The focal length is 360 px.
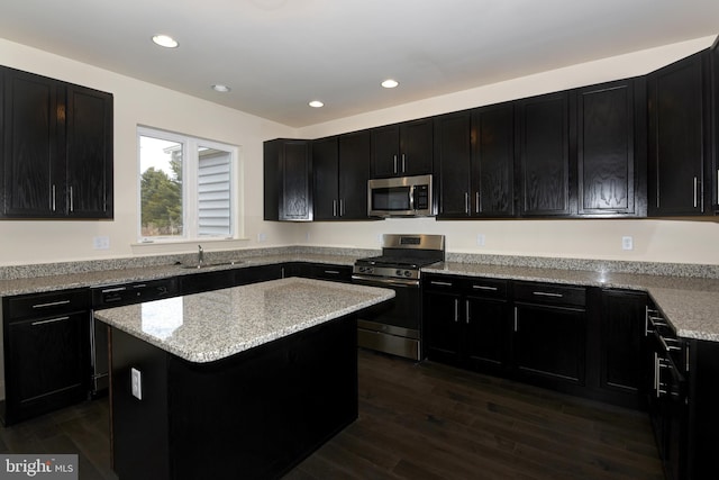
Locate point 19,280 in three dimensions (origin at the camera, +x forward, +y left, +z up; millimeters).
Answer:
(2691, 2545, -303)

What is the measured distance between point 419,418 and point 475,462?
51 centimetres

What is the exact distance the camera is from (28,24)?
97.2 inches

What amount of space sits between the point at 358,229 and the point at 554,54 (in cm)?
273

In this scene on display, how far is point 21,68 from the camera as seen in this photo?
2.76m

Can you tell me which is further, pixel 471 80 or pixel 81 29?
pixel 471 80

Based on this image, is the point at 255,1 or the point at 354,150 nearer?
the point at 255,1

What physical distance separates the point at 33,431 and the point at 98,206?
162 cm

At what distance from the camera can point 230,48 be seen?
282cm

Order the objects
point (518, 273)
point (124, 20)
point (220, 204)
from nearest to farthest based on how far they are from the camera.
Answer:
point (124, 20), point (518, 273), point (220, 204)

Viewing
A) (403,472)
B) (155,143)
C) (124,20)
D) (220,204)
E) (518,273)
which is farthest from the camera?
(220,204)

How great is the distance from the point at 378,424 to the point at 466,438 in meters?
0.57

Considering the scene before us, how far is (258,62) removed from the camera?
10.1ft

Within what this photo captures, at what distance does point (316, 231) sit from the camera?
509cm

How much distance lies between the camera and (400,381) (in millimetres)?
3076

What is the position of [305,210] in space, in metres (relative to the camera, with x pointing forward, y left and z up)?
(4.64, 0.70, 0.38)

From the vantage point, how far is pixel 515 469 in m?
1.96

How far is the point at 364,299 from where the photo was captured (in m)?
1.98

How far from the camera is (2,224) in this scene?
2711mm

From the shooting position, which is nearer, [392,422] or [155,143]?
[392,422]

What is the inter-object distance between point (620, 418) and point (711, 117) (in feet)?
6.53

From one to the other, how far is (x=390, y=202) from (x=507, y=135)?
1329 mm

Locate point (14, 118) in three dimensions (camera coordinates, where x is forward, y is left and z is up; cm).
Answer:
(247, 237, 83)
